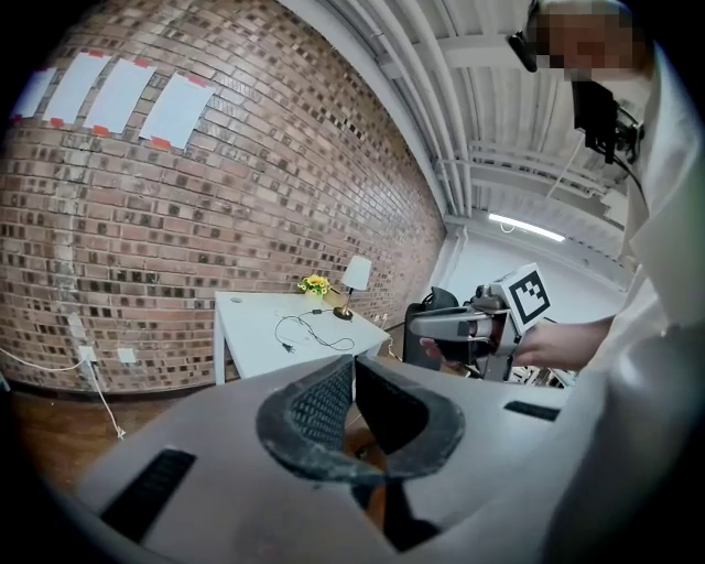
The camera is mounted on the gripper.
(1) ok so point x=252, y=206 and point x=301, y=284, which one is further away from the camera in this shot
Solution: Point x=301, y=284
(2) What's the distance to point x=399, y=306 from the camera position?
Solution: 2860 millimetres
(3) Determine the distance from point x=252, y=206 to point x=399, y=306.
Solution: 2667 millimetres
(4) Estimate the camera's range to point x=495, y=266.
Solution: 3013 millimetres
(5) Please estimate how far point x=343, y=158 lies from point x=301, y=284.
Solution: 876 millimetres
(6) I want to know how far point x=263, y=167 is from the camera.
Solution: 660 millimetres
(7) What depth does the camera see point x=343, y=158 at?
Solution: 962 millimetres
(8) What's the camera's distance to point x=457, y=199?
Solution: 2389 millimetres
